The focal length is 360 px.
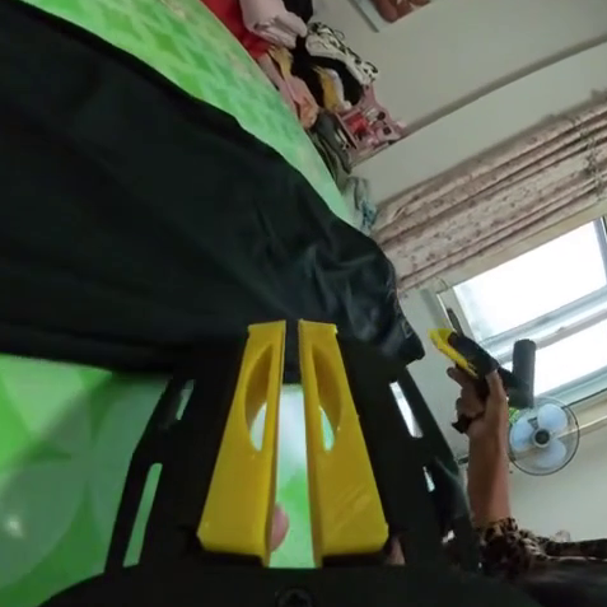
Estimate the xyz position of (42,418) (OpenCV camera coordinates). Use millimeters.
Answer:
(-87, 37, 95)

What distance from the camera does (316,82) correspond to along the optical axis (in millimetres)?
1475

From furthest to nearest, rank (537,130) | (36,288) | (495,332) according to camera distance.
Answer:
(495,332)
(537,130)
(36,288)

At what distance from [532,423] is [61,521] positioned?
2.646 meters

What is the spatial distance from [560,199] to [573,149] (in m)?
0.280

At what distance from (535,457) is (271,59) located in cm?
274.3

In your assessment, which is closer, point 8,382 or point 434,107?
point 8,382

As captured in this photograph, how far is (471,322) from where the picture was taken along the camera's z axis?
2.559m

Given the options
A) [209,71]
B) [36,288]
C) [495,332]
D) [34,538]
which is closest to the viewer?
[34,538]

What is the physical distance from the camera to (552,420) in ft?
6.465

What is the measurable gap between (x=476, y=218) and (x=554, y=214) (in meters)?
0.480

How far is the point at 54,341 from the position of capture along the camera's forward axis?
0.349 ft

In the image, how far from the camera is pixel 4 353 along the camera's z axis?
0.298 ft

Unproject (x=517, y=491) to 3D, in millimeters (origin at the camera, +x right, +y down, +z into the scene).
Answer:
(1794, 1504, 2386)

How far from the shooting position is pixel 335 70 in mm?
1457

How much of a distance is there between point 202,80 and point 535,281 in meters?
2.653

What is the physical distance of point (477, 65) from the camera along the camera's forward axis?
162.3cm

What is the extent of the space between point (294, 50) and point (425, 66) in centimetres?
80.9

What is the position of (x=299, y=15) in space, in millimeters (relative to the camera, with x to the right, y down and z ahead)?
(4, -1046, 1061)

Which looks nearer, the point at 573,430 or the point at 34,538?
the point at 34,538

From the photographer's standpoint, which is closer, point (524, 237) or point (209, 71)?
point (209, 71)

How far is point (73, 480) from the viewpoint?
9.4 centimetres

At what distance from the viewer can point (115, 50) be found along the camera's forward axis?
208mm
